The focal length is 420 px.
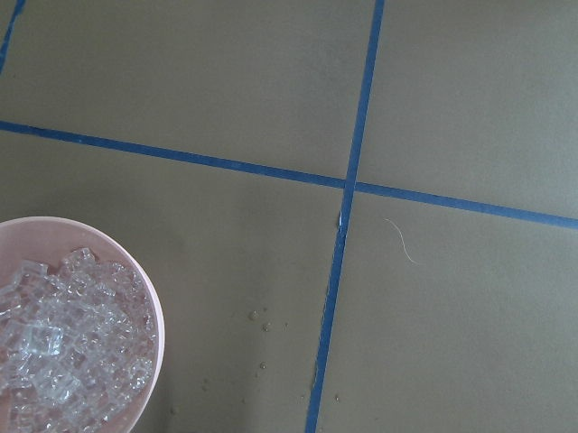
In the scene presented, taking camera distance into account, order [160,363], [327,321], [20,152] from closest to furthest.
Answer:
[160,363]
[327,321]
[20,152]

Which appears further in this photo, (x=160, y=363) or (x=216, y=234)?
(x=216, y=234)

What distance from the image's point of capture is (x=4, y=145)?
0.44 metres

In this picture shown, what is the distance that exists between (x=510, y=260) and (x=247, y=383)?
0.952 feet

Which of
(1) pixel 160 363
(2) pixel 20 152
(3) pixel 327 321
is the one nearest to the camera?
(1) pixel 160 363

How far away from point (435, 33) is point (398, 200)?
195mm

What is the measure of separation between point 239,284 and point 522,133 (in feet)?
1.11

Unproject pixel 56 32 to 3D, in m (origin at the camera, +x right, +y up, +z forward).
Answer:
(-0.261, 0.204, 0.465)

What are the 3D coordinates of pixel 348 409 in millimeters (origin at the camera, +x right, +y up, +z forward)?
(55, -186, 400)

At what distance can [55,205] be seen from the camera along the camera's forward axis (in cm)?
43.2

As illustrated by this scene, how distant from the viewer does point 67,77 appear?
17.95 inches

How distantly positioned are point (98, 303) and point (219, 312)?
0.364 feet

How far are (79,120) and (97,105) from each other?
0.03 meters

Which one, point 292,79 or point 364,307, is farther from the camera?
point 292,79

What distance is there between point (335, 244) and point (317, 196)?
5.3cm

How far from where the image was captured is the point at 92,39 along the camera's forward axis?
1.520 feet

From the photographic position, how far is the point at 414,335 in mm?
411

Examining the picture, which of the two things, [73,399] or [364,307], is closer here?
[73,399]

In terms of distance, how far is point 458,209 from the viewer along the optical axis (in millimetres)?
431

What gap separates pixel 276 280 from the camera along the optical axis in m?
0.42

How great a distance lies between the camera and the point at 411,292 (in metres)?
0.42

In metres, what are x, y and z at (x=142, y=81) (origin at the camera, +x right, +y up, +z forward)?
(-0.161, 0.146, 0.455)

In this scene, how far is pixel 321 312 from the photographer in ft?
1.36
